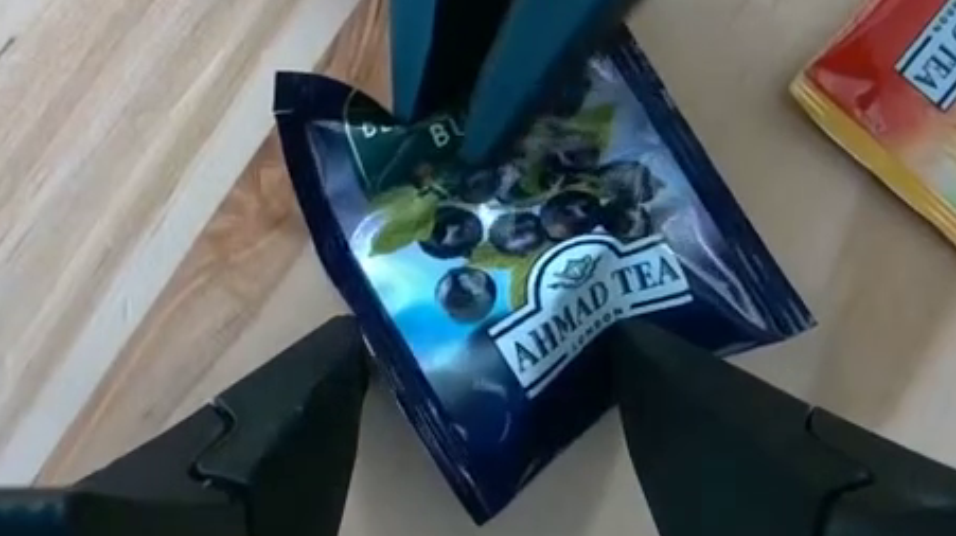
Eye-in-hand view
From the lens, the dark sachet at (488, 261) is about 10.9 cm away.
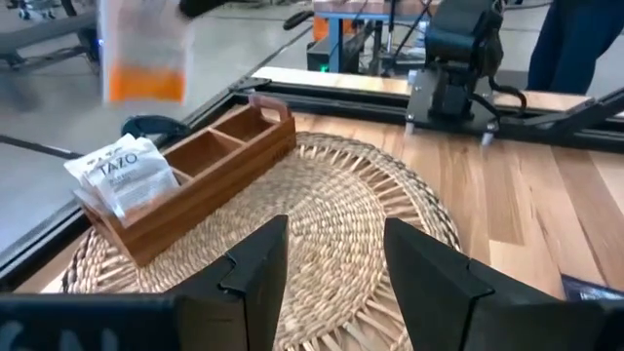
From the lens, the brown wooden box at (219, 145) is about 39.1 cm away.
